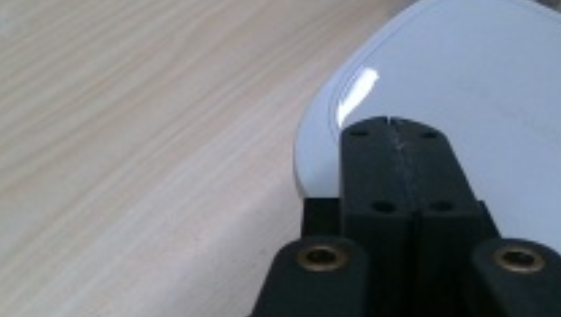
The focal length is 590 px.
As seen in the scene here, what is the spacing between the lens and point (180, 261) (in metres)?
0.235

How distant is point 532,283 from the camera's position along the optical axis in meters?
0.066

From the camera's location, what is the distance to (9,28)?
31.2 centimetres

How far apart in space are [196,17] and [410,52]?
0.205 meters

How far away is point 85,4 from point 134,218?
136 mm

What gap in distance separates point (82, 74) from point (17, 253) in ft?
0.309

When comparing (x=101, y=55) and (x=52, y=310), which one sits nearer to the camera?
(x=52, y=310)

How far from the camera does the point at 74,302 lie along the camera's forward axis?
0.744 ft

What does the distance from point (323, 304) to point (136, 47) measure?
0.259 m

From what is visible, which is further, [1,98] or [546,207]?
[1,98]

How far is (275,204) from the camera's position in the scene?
9.79 inches

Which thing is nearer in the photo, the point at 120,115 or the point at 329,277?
the point at 329,277

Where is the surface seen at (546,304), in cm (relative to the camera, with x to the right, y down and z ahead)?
(3.0, 1.6, 6.2)

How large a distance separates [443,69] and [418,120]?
1.7 centimetres

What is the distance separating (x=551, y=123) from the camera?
0.114 metres

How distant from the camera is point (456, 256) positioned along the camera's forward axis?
0.079m

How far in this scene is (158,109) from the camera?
28.0 cm

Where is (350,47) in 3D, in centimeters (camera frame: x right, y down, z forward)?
(3.7, -5.7, 30.3)

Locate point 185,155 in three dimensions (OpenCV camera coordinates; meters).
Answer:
(-0.040, -0.001, 0.264)

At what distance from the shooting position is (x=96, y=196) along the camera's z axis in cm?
25.3

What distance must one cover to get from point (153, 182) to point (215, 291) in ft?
0.188

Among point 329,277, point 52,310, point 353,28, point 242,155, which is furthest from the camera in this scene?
point 353,28

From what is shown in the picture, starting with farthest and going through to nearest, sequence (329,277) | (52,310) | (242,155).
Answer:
1. (242,155)
2. (52,310)
3. (329,277)
